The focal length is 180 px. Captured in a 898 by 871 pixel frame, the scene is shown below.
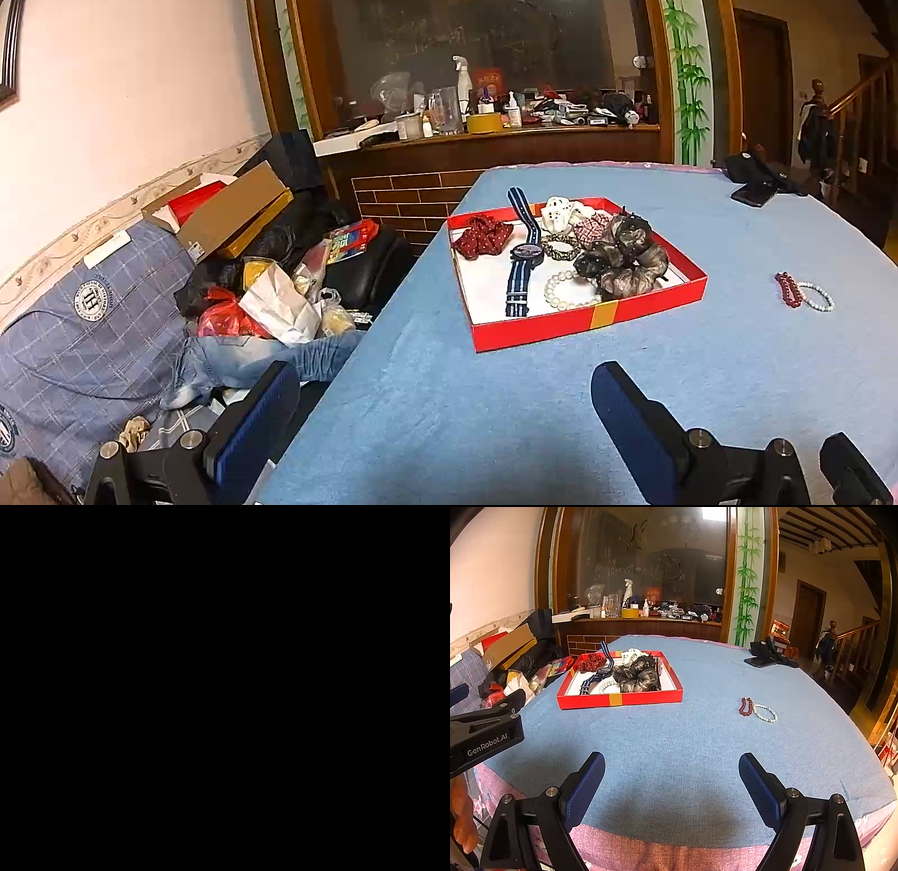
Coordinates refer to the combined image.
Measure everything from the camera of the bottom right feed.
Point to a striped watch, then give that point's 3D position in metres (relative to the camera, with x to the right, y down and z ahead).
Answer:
[600,677], at (-0.184, -0.032, 0.427)

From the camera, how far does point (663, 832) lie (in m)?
0.150

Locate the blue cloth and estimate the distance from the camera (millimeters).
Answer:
(704, 683), 472 millimeters

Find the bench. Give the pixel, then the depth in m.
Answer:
(675,742), 0.279 m

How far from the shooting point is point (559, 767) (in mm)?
205

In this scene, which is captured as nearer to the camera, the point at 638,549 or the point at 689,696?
the point at 689,696

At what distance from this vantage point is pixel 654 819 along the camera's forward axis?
0.163 meters

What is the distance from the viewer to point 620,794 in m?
0.188

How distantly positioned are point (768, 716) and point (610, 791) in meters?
0.341

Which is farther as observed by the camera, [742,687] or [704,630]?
[704,630]

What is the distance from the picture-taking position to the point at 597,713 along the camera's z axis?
32.5 centimetres

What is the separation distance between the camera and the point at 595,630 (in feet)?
3.521

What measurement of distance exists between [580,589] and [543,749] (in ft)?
4.694

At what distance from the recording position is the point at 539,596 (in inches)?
42.01

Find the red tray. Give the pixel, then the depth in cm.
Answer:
(619, 700), 34.5 cm

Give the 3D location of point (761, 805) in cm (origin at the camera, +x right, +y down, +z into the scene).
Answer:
(4.4, 5.7, 6.8)

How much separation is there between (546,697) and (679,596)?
0.995 meters

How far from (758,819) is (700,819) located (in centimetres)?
7.4

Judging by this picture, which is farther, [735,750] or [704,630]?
[704,630]

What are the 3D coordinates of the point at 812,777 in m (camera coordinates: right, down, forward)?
(0.230, 0.140, 0.205)

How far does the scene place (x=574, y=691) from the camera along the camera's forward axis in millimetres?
380
